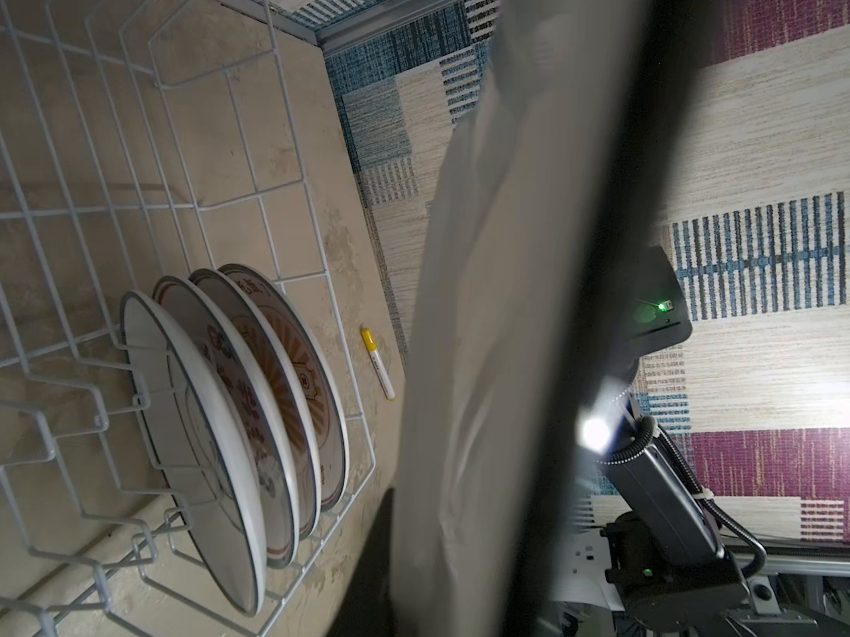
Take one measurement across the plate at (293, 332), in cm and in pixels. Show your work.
Physical span: about 15.3 cm
Edges: (253, 269), (345, 483)
Span in the image = sqrt((345 - 253)^2 + (483 - 269)^2) = 233 px
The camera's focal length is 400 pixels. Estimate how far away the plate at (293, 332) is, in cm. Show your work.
Distance from the camera = focal length * physical span / span in the image = 400 * 15.3 / 233 = 26.3 cm
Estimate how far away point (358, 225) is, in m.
0.705
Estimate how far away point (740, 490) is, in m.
0.723
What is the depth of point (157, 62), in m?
0.381
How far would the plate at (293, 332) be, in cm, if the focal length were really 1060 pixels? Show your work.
Distance from the camera = focal length * physical span / span in the image = 1060 * 15.3 / 233 = 69.6 cm
